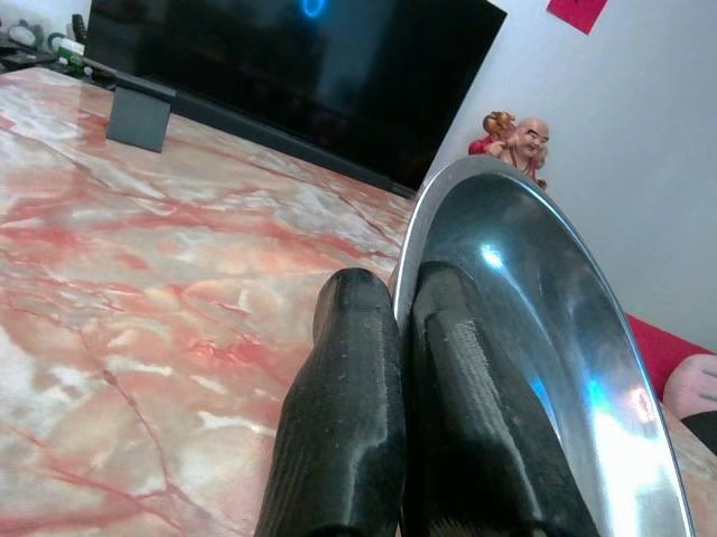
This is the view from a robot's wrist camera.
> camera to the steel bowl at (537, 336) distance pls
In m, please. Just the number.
0.199
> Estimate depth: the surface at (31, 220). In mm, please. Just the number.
353
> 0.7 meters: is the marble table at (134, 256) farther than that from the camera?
nope
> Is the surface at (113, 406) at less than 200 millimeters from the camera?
nope
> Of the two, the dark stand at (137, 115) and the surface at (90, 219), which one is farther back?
dark stand at (137, 115)
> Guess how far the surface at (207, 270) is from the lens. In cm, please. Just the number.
39.7
